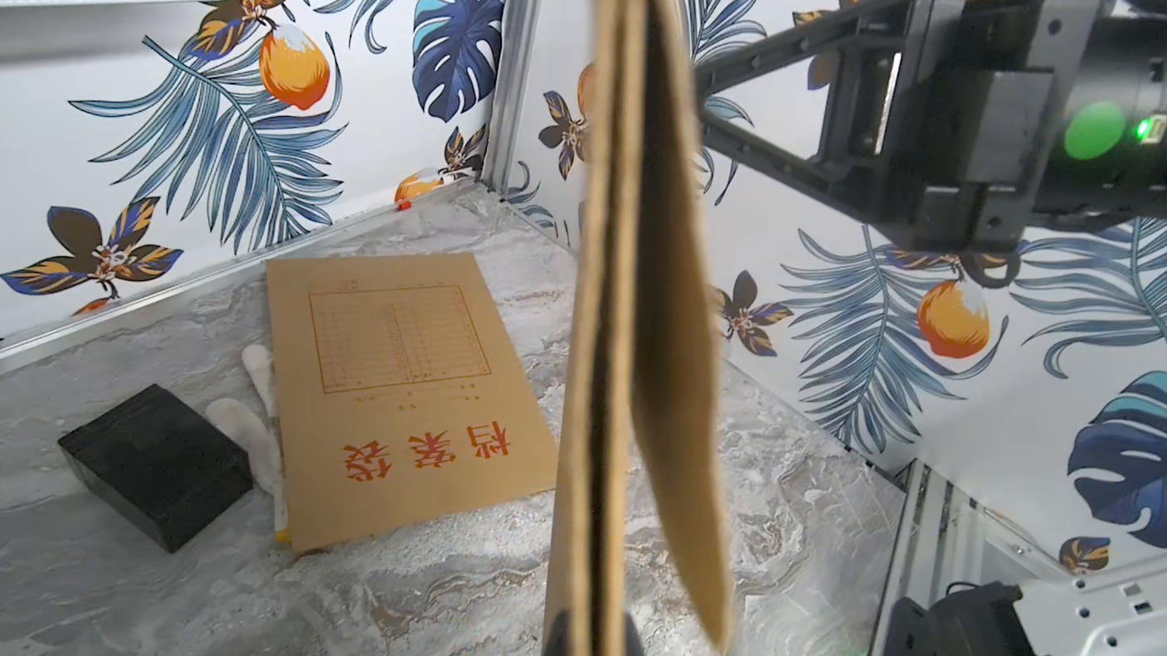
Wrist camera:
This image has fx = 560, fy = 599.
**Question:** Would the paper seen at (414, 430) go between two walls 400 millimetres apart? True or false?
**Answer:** True.

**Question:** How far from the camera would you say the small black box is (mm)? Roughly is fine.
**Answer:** Depth: 400 millimetres.

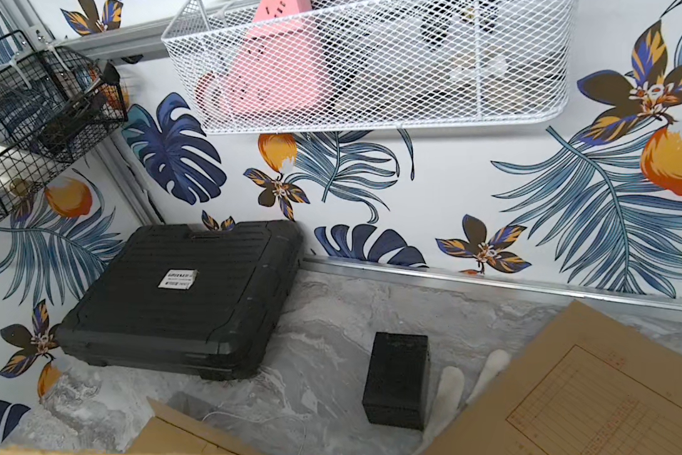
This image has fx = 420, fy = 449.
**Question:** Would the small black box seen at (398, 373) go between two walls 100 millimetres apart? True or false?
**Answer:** True.

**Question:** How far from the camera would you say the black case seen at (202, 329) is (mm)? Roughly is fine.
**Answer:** Depth: 618 millimetres.

